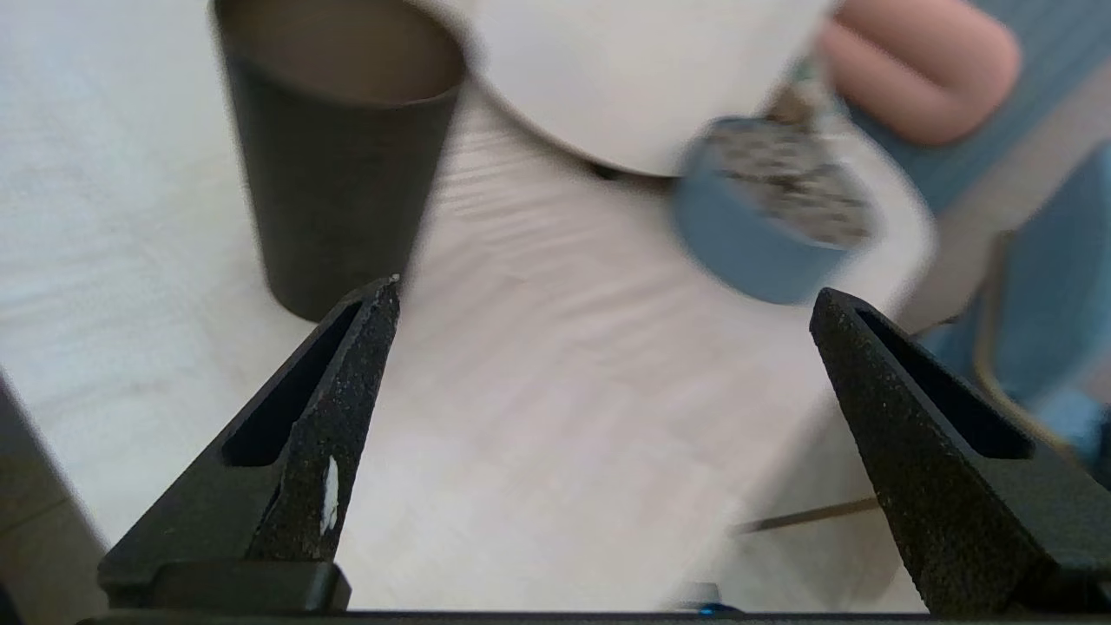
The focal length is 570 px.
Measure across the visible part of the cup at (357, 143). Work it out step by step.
True size ≈ 7.4 cm
Opposite edges: (241, 165), (450, 127)
Apparent size = √((450 - 241)² + (165 - 127)²) = 212 px
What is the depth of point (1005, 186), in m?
1.060
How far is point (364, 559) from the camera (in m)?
0.187
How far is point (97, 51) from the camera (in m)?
0.305
